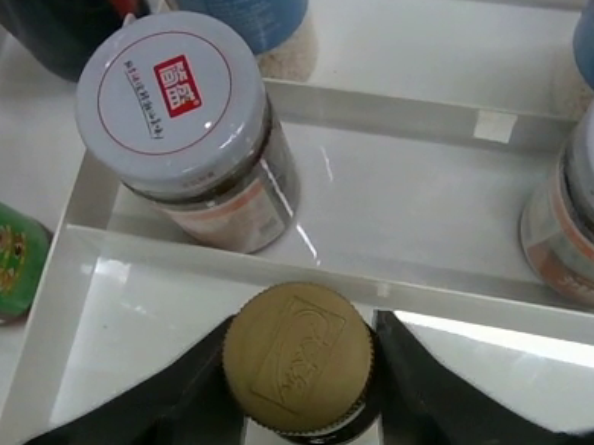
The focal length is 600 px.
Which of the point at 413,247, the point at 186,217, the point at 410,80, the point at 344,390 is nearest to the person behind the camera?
the point at 344,390

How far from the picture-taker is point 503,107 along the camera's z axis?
281 millimetres

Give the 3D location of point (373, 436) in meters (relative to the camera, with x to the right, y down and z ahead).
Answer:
(0.032, 0.089, 0.244)

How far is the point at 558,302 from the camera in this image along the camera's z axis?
248mm

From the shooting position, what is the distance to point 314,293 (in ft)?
0.372

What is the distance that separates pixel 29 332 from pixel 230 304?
0.269 feet

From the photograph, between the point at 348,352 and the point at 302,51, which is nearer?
the point at 348,352

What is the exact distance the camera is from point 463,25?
298 mm

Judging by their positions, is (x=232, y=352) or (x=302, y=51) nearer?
(x=232, y=352)

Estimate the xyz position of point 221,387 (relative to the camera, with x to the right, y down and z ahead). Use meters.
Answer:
(-0.013, 0.030, 0.107)

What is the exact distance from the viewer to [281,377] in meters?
0.106

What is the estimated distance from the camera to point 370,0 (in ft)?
1.014

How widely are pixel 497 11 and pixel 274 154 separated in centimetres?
15.6

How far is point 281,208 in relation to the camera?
0.821 ft

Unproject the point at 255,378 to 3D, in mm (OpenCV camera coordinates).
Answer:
(-7, 28, 106)

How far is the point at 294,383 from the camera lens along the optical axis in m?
0.105

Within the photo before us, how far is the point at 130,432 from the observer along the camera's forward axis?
0.253 feet

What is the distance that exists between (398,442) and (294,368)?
0.075 feet

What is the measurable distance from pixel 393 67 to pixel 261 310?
0.213 m

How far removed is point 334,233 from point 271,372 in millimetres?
170

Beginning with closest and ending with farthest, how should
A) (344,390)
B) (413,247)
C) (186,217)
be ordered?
1. (344,390)
2. (186,217)
3. (413,247)

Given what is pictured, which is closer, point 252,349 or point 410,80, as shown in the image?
point 252,349

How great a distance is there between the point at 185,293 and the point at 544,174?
0.562 ft
